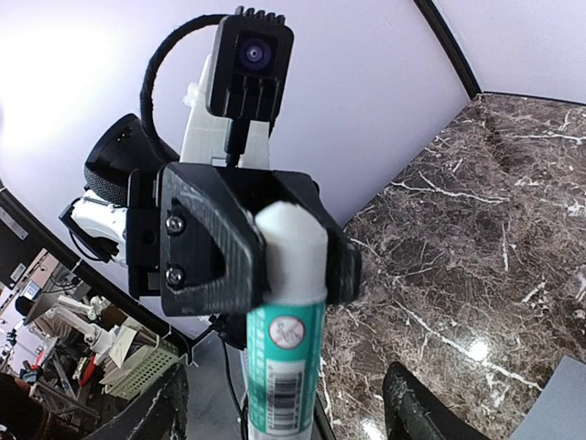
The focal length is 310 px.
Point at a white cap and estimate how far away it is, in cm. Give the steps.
Location: (296, 237)
Endpoints: (287, 202), (300, 304)
Size in pixels = sqrt((300 - 287)^2 + (304 - 202)^2) = 103 px
Physical size ≈ 2.8 cm
Distance = focal length * physical size / size in pixels = 310 * 2.8 / 103 = 8.4 cm
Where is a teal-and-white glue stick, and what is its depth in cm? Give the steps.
Location: (286, 327)
Endpoints: (247, 319), (324, 325)
Size in pixels = sqrt((324 - 247)^2 + (325 - 319)^2) = 77 px
Physical size ≈ 2.2 cm
Distance = focal length * physical size / size in pixels = 310 * 2.2 / 77 = 8.9 cm
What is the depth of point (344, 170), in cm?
67.8
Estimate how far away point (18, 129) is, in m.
0.482
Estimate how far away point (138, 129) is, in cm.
19.6
